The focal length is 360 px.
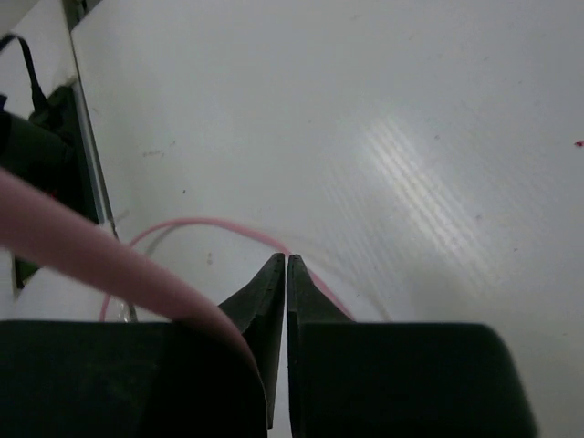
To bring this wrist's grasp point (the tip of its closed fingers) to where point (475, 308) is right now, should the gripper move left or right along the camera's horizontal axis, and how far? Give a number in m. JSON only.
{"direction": "right", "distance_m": 0.098}

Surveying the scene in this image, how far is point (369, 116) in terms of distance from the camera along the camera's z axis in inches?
9.49

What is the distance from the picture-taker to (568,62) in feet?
0.64

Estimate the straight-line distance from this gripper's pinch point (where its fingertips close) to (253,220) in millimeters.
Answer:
117

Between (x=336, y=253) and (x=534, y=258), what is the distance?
0.11 meters

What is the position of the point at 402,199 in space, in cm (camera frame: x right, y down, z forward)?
(6.2, -1.0, 21.8)

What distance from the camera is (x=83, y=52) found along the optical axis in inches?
16.83

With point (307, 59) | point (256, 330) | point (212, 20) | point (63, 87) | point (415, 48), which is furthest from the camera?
point (63, 87)

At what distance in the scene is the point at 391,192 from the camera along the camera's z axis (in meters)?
0.22

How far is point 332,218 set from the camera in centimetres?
23.5

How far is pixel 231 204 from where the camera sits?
0.898 ft

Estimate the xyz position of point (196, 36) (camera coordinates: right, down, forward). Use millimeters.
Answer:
(-99, -172, 341)

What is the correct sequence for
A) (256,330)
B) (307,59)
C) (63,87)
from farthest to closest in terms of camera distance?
(63,87) → (307,59) → (256,330)

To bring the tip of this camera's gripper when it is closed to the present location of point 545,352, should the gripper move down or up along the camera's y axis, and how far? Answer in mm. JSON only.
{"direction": "down", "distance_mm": 46}

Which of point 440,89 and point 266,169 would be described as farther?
point 266,169

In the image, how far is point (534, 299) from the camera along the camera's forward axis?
0.18m

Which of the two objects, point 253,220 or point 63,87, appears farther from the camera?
point 63,87

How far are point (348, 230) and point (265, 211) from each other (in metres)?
0.06

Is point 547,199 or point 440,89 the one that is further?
point 440,89

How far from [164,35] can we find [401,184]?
29.9cm

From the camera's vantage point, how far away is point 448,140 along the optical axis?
0.21 m

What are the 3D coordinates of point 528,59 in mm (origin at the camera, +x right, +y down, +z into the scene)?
(133, -91, 205)

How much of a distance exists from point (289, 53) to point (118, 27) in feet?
0.82

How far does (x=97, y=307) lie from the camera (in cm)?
30.4

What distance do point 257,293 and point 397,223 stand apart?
0.14 meters

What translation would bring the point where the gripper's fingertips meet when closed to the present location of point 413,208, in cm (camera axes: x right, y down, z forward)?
(7.4, -2.4, 6.4)

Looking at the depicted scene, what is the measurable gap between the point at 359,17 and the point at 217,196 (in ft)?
0.56
